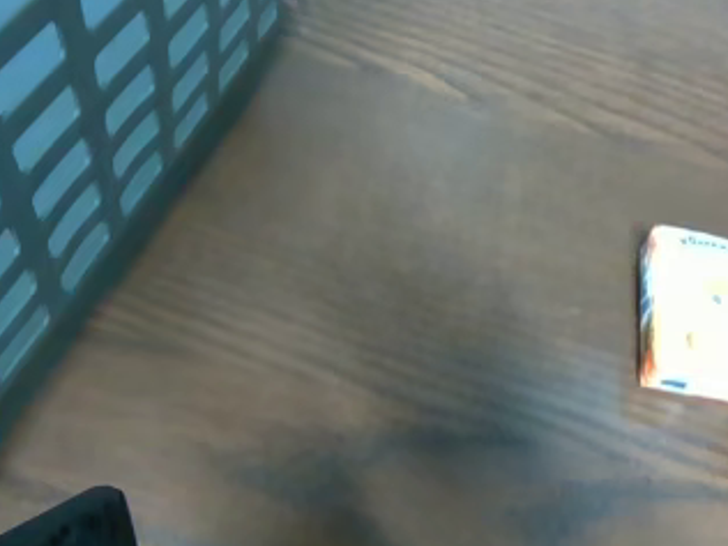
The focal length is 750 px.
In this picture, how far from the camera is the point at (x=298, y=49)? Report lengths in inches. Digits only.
15.8
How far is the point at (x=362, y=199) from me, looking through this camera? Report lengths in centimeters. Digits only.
35.4
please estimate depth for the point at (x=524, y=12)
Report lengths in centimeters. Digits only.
43.1
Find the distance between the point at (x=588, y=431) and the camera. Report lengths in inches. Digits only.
11.8
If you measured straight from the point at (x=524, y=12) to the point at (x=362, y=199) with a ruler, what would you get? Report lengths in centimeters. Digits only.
17.0
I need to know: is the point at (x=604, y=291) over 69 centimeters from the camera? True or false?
False
